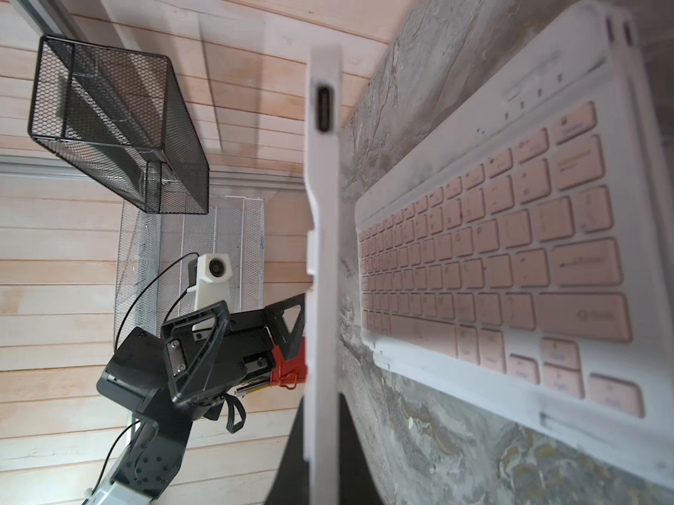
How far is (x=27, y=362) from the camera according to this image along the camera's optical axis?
2.037 feet

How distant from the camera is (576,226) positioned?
0.109m

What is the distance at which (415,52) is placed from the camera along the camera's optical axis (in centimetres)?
26.7

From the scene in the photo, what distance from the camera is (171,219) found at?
27.19 inches

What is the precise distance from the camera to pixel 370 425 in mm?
376

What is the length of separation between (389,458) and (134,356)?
29.9 centimetres

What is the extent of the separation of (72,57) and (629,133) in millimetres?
468

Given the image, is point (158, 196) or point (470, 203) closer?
point (470, 203)

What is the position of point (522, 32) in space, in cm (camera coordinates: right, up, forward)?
(10.4, 11.5, 16.0)

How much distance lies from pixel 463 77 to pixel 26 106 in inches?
26.76

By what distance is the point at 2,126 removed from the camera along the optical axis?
50.7 centimetres

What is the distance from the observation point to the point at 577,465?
0.136m

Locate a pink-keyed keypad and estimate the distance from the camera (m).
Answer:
(506,271), 0.138 m

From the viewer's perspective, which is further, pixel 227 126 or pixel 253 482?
pixel 253 482

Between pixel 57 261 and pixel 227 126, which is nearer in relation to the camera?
pixel 227 126

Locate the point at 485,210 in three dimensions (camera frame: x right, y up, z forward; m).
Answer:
(0.077, 0.021, 0.151)

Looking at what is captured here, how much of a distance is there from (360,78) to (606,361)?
423 mm

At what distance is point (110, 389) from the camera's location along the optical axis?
29.8cm
